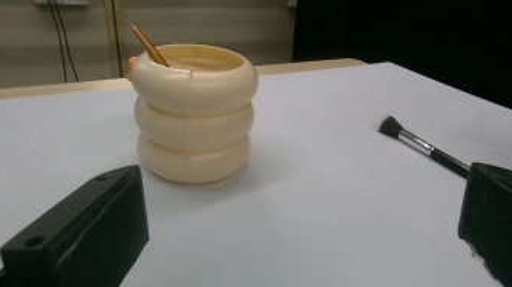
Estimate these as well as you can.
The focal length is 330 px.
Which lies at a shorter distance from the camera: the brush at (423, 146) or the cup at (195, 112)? The cup.
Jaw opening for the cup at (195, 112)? Around 9.8 centimetres.
